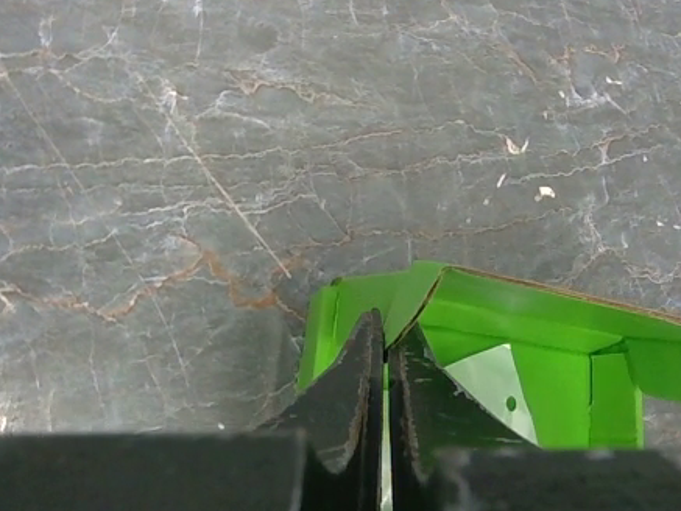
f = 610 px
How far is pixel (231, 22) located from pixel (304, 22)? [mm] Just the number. 29
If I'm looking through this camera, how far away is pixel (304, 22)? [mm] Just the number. 250
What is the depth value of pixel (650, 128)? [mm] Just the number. 291
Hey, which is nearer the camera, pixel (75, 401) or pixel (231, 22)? pixel (75, 401)
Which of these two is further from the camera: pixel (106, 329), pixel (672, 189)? pixel (672, 189)
